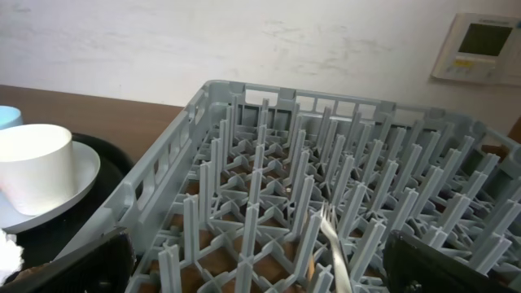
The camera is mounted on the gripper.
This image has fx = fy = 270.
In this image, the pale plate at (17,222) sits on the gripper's left.
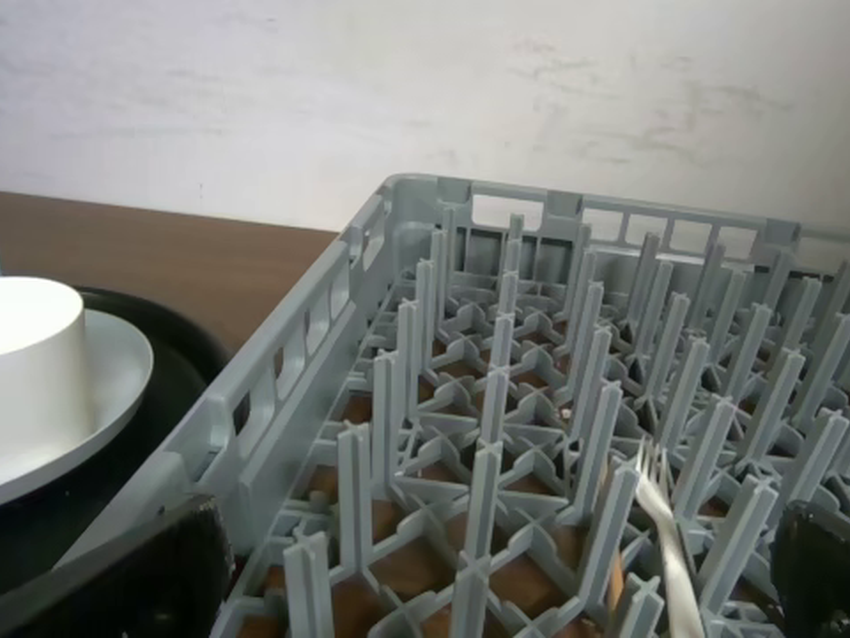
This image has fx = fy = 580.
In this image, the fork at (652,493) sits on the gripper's right.
